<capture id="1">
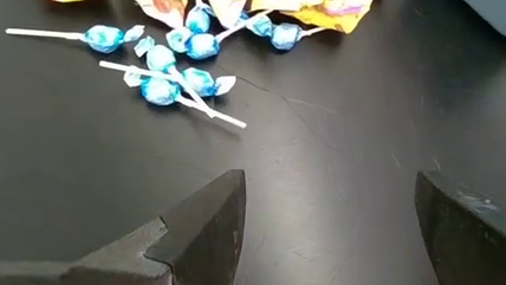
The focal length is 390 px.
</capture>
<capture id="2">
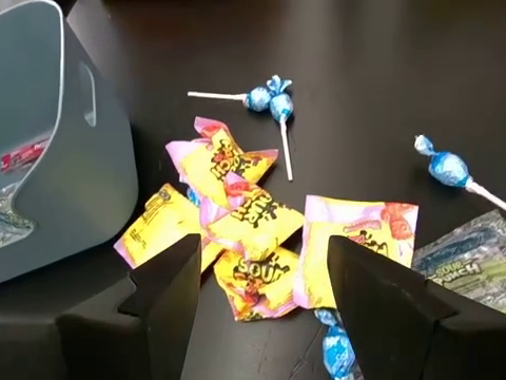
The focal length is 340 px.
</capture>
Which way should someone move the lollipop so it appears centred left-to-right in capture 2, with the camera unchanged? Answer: left
